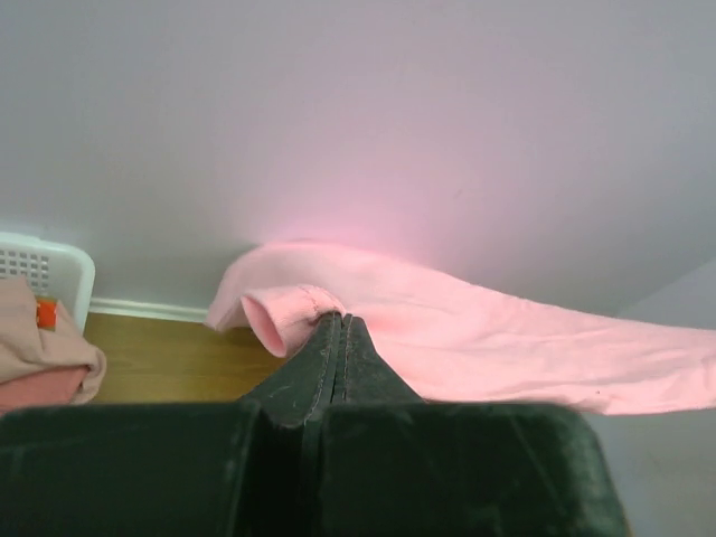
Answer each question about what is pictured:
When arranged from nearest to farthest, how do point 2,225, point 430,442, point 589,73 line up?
point 430,442, point 589,73, point 2,225

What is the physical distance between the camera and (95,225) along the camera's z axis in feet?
1.594

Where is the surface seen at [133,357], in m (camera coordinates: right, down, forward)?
(-0.299, 0.109, 0.572)

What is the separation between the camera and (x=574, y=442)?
3.3 cm

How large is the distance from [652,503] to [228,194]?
2.899 feet

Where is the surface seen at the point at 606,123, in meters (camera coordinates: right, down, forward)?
(0.269, -0.165, 0.474)

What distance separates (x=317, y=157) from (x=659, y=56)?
34.5 centimetres

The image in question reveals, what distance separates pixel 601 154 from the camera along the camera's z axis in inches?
20.16

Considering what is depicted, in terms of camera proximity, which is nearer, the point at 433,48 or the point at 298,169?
the point at 433,48

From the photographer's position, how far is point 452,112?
43.5 cm

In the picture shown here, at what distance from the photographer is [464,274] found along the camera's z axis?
0.679 m

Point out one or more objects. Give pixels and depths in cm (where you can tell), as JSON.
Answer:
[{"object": "salmon-pink t-shirt", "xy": [492, 341]}, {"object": "white lattice basket", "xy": [50, 269], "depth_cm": 50.5}, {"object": "pale wall", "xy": [369, 112], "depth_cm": 42.1}]

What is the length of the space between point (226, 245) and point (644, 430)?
81.2cm

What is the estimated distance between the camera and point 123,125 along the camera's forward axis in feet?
1.288

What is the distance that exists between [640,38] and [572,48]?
6.4cm

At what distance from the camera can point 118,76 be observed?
0.356 metres

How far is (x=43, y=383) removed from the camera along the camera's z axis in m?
0.396

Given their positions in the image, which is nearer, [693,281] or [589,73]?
[589,73]
